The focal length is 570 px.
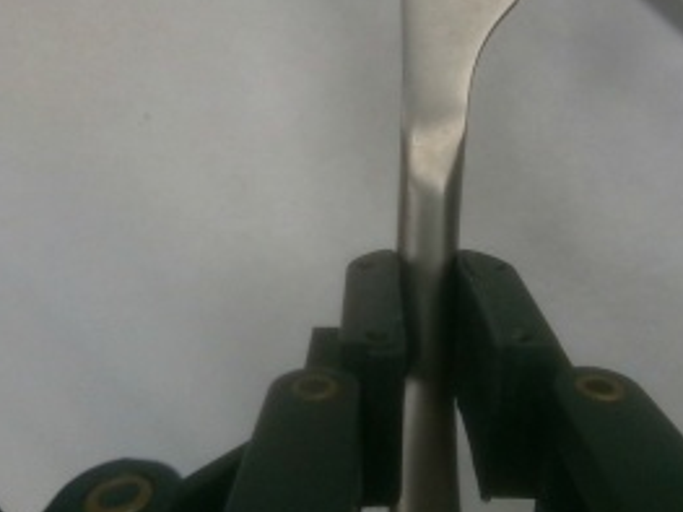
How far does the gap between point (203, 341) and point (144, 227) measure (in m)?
0.04

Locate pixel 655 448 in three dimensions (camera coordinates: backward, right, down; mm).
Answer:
(-55, 32, 19)

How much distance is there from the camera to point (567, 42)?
148 mm

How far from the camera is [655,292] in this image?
14.3 centimetres

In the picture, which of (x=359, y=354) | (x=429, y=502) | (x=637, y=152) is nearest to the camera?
(x=359, y=354)

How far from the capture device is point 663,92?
0.476 feet

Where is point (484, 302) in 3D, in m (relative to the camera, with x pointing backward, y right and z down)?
(-0.077, 0.020, 0.006)

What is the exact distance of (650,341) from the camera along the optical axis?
5.60 inches

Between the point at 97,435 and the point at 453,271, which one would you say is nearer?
the point at 453,271

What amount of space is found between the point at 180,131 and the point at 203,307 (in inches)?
1.92

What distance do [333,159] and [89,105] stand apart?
0.230ft

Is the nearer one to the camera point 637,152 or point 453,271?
point 453,271

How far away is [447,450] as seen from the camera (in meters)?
0.09

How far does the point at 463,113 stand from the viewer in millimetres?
85

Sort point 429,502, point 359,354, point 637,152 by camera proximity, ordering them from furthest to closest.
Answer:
point 637,152 → point 429,502 → point 359,354

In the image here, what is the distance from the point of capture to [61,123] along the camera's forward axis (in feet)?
0.53

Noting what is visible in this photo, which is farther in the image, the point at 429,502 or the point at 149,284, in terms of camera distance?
the point at 149,284

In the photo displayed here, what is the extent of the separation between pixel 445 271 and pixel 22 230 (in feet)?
0.42

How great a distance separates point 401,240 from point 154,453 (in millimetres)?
105

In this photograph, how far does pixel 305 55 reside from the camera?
0.15 metres

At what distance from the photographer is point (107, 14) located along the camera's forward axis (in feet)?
0.53

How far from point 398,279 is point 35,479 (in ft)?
0.43

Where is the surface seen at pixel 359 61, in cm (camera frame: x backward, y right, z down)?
(-15.4, 0.5, -5.3)
